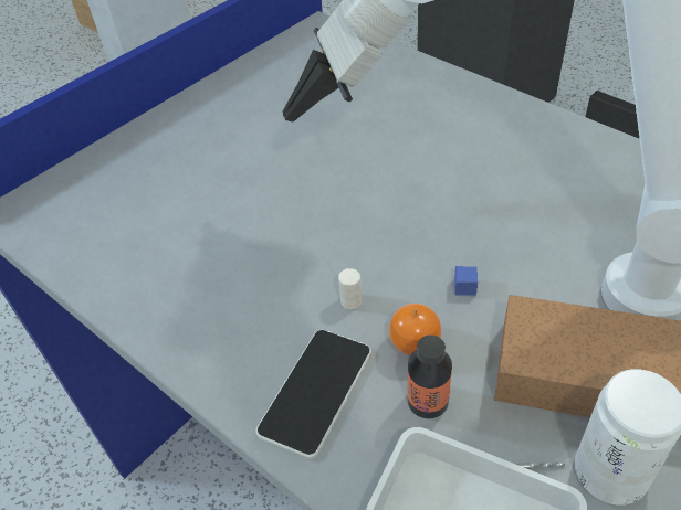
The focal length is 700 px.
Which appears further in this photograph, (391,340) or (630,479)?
(391,340)

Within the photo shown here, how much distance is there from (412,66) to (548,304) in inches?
25.02

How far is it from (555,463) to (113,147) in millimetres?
846

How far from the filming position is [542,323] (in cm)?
79.8

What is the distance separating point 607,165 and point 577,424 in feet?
1.542

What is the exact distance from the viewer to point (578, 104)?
8.568 feet

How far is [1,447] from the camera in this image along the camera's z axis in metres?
1.780

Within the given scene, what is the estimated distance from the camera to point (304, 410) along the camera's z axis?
2.633 feet

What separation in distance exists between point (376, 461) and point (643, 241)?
387 mm

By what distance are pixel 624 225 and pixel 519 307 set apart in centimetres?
27.5

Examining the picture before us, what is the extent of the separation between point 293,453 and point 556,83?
2.191 m

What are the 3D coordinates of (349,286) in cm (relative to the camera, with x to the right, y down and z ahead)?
(1.2, 3.9, 87.3)

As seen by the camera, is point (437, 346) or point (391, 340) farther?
point (391, 340)

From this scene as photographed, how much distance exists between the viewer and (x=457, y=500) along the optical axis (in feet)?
2.372

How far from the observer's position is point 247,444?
31.00 inches

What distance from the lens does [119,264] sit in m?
0.989

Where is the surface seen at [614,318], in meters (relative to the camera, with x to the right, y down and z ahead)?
(0.318, 0.074, 0.797)

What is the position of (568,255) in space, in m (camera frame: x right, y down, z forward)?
(0.315, 0.001, 0.948)

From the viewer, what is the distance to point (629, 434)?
2.020 feet

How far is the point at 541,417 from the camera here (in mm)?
784
